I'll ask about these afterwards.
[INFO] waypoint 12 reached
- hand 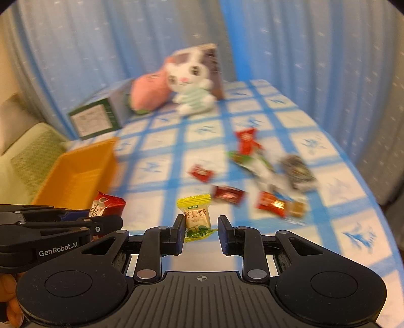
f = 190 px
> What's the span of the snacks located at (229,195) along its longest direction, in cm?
5.4 centimetres
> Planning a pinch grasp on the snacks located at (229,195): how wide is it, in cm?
2.6 centimetres
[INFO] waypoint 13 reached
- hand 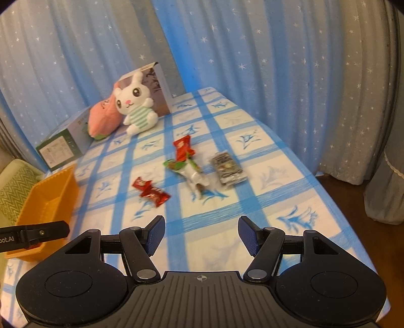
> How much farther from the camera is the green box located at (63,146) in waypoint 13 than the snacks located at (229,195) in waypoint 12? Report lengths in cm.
26.9 centimetres
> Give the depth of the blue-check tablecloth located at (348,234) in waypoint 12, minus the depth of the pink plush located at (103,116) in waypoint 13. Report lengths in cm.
-40.3 centimetres
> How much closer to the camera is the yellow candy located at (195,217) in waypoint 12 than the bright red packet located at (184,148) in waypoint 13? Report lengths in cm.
25.9 centimetres
